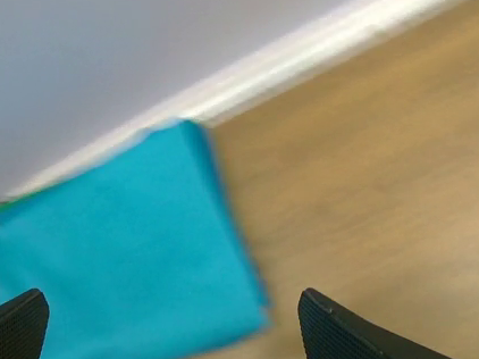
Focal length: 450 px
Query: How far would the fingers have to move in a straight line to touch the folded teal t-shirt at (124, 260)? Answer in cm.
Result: About 23.8 centimeters.
